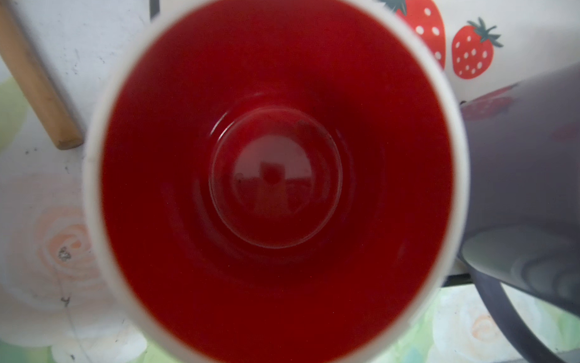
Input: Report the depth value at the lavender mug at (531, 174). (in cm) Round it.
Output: 7
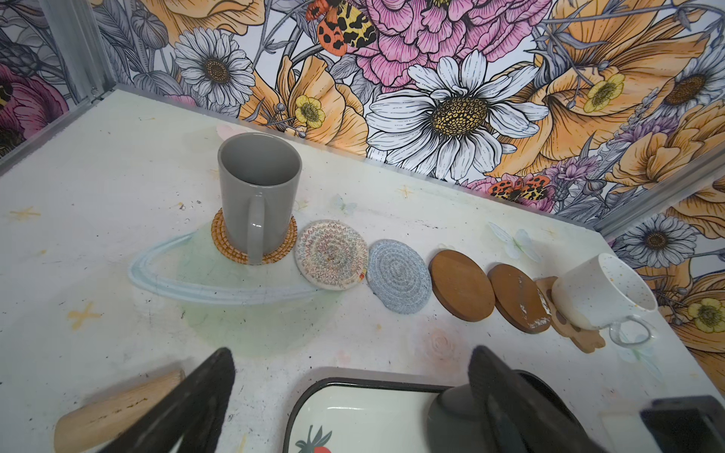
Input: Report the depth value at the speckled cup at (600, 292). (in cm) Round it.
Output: 37
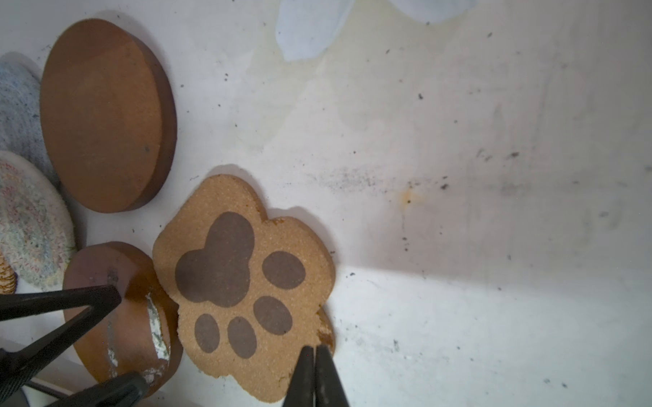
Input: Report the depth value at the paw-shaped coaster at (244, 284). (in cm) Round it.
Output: 13
